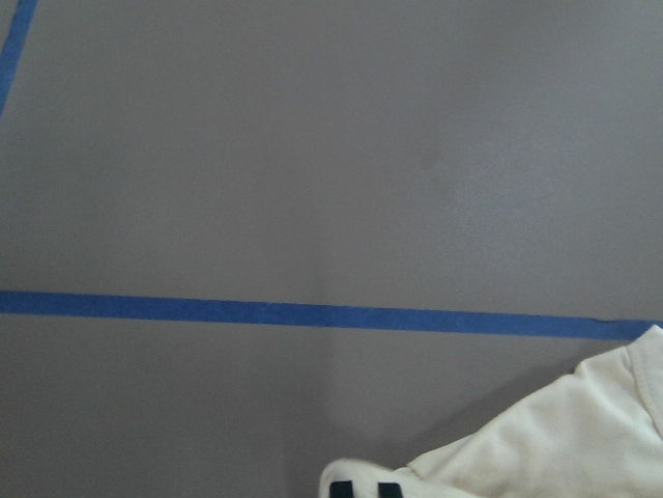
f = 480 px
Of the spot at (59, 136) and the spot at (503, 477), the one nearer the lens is the spot at (503, 477).
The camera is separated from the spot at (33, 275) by 21.2 cm.
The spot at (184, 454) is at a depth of 19.4 cm.
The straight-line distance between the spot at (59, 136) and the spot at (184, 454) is 16.3 cm.
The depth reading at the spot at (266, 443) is 19.7 cm.
